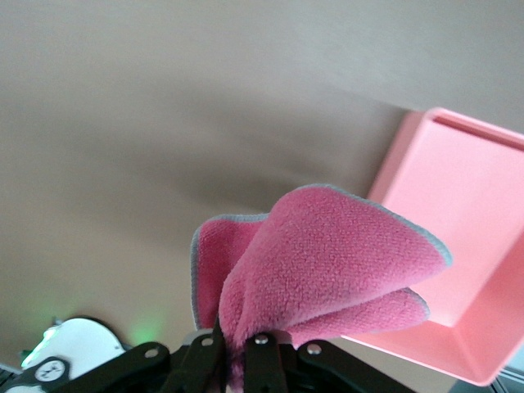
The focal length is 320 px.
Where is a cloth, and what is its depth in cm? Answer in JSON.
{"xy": [327, 255], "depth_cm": 13.8}
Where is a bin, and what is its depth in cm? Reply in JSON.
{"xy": [467, 213], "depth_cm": 45.0}
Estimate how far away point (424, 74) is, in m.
0.40
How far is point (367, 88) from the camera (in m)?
0.42
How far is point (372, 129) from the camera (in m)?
0.44
